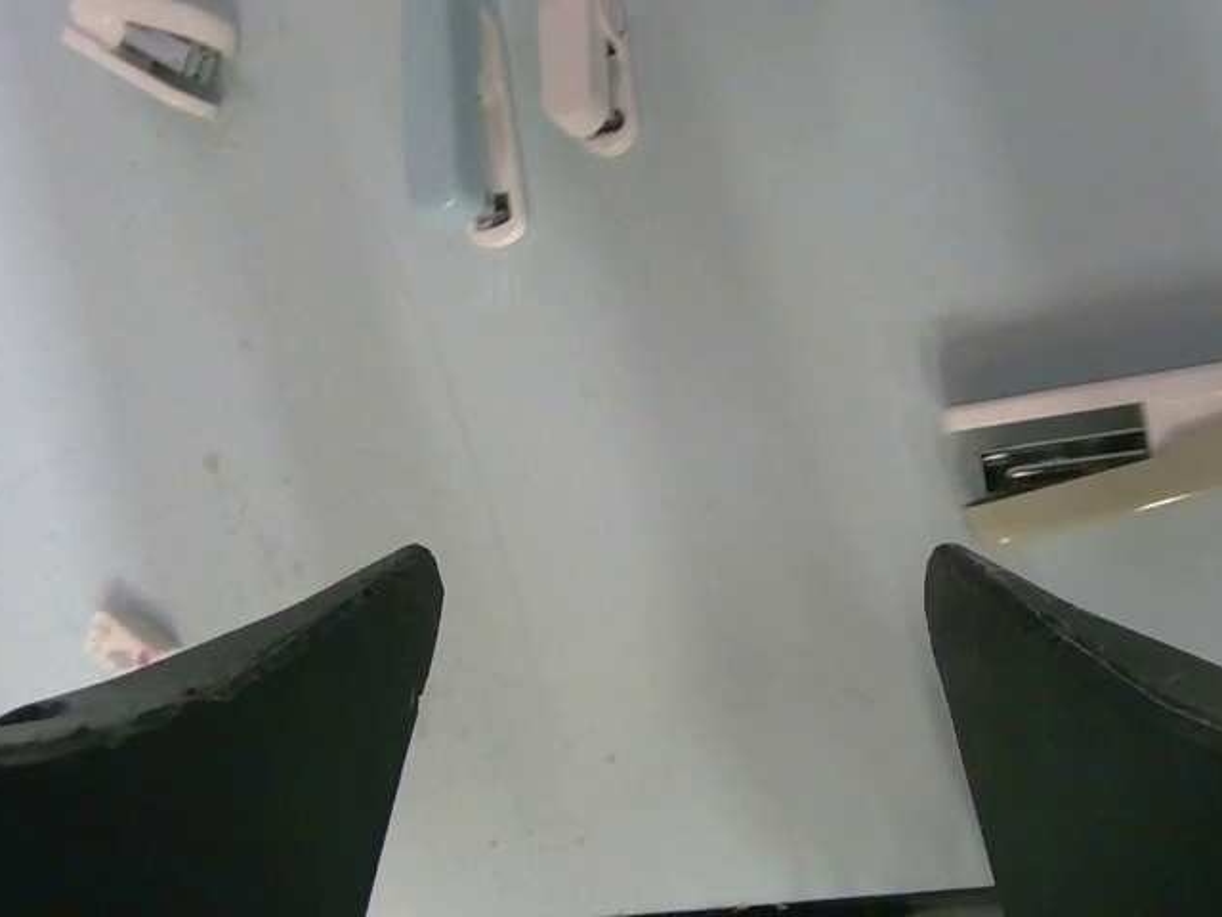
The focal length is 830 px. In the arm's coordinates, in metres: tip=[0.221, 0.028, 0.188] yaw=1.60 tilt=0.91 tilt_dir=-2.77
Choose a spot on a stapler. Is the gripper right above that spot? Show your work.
Stapler: pixel (1112, 447)
Spot straight below the gripper: (875, 485)
Error right in the image ~ 0.080 m
Error up in the image ~ 0.016 m
Image right, in the arm's axes = (cos(yaw), sin(yaw)) = (cos(1.60), sin(1.60)) = (-0.029, 1.000)
Image up, in the arm's axes = (-sin(yaw), cos(yaw)) = (-1.000, -0.029)
Move = error right * image right + error up * image up = 0.080 * (-0.029, 1.000) + 0.016 * (-1.000, -0.029) = (-0.018, 0.080) m
Target = tip + move = (0.221, 0.028) + (-0.018, 0.080) = (0.203, 0.108) m
Distance to move = sqrt((-0.018)**2 + 0.080**2) = 0.082 m
Lined up (within 0.02 m)? 0.082 >= 0.02, so no
